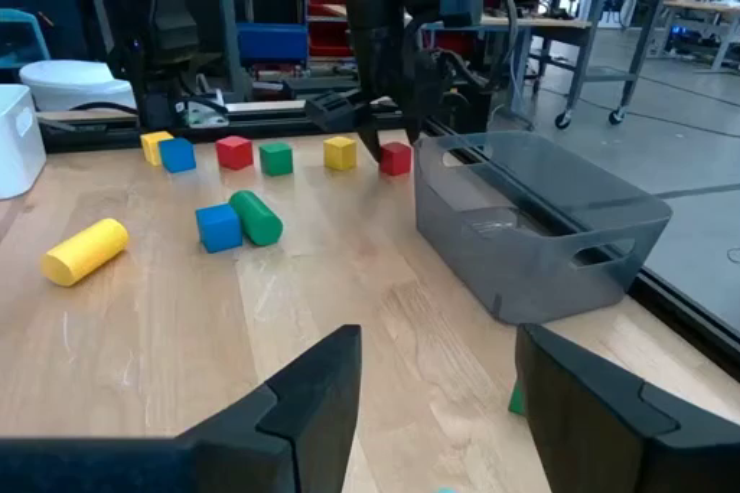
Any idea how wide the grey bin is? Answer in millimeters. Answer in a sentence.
I'd say 200 mm.
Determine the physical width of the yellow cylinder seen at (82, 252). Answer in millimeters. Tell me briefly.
Somewhere near 30 mm.
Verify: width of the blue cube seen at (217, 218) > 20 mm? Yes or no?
Yes
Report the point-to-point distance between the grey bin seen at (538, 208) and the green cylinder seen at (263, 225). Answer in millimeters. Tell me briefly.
About 273 mm apart.
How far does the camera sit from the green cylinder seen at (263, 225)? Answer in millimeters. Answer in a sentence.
It's 410 mm away.
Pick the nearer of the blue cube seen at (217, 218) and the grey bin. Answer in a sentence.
It's the blue cube.
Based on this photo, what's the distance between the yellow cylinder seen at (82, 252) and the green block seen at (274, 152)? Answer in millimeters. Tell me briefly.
approx 241 mm
